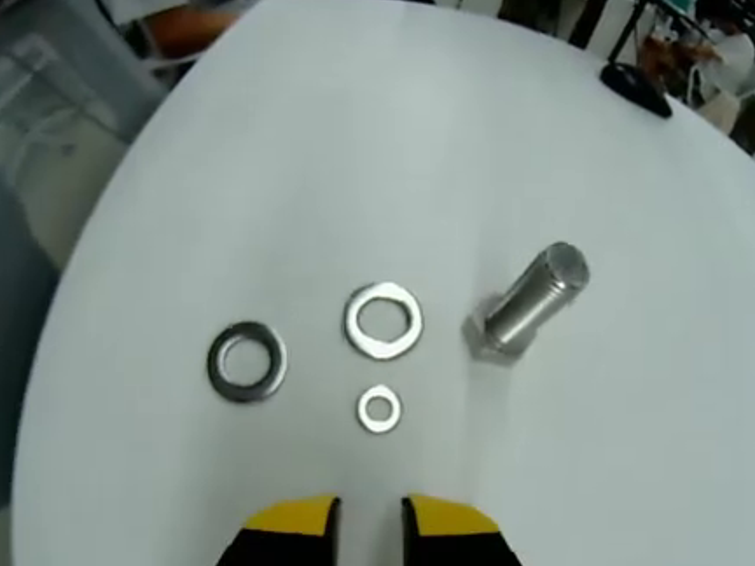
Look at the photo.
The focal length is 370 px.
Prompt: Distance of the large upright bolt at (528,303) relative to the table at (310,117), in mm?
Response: 183 mm.

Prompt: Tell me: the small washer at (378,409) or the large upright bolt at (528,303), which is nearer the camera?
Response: The large upright bolt.

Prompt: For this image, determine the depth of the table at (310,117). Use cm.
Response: 21.0 cm.

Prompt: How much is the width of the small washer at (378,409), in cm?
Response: 1.8 cm.

